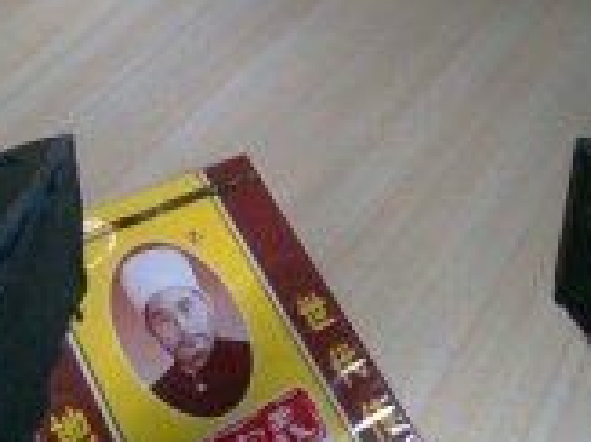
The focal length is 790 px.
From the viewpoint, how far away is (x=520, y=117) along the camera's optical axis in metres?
0.225

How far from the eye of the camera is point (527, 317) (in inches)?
7.65

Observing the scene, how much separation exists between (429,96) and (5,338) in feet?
0.542

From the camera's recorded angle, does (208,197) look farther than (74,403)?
Yes

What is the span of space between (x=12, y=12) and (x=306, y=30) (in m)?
0.078

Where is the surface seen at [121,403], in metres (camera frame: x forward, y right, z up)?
(0.131, -0.029, -0.030)

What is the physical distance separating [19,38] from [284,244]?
0.289 feet

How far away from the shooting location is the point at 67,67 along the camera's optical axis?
187mm

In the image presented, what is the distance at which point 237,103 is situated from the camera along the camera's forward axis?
198mm

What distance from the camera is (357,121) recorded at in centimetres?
20.6

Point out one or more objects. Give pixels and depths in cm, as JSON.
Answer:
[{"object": "seasoning box", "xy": [248, 429], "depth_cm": 13.5}]

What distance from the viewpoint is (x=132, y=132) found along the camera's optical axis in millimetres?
184

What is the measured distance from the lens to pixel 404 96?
216 mm

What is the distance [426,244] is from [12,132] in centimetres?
10.1

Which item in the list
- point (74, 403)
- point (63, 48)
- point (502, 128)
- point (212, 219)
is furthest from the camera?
point (502, 128)

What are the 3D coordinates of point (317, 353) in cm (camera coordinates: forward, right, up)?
(14.5, 0.4, -2.3)

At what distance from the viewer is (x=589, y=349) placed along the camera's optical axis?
0.195 metres

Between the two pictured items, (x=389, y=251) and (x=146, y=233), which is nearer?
(x=146, y=233)
